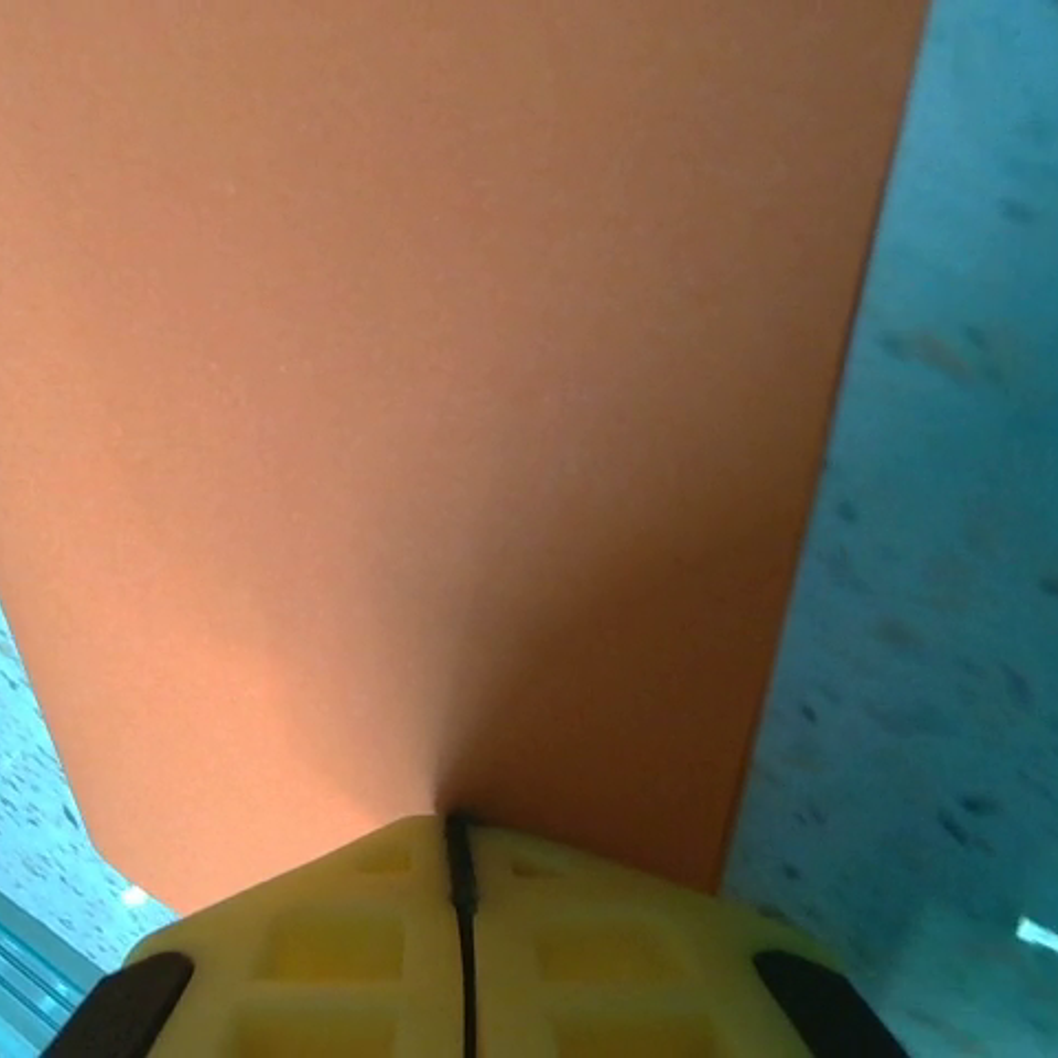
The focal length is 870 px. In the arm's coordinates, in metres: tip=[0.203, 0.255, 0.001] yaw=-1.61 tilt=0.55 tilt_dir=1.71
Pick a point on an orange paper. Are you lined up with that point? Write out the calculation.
Orange paper: pixel (391, 397)
Going straight down, the gripper lands at: (472, 858)
Offset right in the picture: about -0.007 m
Offset up in the picture: about 0.052 m
Picture right, in the arm's axes = (cos(yaw), sin(yaw)) = (cos(-1.61), sin(-1.61)) = (-0.039, -0.999)
Picture up, in the arm's axes = (-sin(yaw), cos(yaw)) = (0.999, -0.039)
Move = offset right * picture right + offset up * picture up = -0.007 * (-0.039, -0.999) + 0.052 * (0.999, -0.039) = (0.052, 0.005) m
Goal = tip + move = (0.203, 0.255) + (0.052, 0.005) = (0.255, 0.260) m
Length of the move = sqrt(0.052^2 + 0.005^2) = 0.052 m
Lined up (within 0.02 m)? 0.052 >= 0.02, so no
